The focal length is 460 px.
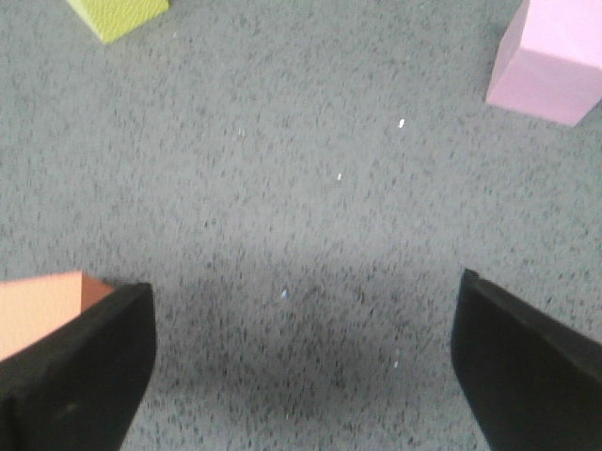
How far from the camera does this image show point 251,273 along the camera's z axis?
0.285 metres

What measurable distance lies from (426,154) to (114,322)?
26.7 cm

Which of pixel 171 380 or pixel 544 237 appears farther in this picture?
pixel 544 237

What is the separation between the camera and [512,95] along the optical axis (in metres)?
0.317

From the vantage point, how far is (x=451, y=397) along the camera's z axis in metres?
0.256

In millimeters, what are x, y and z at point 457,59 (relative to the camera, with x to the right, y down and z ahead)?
(117, -109, 349)

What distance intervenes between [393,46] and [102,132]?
8.81 inches

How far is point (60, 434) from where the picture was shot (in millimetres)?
69

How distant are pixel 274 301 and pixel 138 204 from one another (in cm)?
11.1

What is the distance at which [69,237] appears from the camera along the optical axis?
29.6cm

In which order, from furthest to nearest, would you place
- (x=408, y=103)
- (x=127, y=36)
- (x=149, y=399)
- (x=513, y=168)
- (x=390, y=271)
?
(x=127, y=36), (x=408, y=103), (x=513, y=168), (x=390, y=271), (x=149, y=399)

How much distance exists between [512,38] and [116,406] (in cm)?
32.1

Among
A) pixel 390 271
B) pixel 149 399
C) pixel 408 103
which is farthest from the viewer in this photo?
pixel 408 103

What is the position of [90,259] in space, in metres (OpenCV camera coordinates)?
(-0.132, 0.035, 0.290)

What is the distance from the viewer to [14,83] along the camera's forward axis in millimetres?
346

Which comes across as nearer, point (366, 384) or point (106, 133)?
point (366, 384)

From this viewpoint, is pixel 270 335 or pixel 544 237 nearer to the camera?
pixel 270 335

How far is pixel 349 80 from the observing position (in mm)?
343

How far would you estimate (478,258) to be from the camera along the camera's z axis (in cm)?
28.8

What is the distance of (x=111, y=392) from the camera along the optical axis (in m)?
0.085

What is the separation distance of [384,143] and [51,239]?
0.747ft

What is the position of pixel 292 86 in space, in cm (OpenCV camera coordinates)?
(-0.7, -8.7, 34.1)
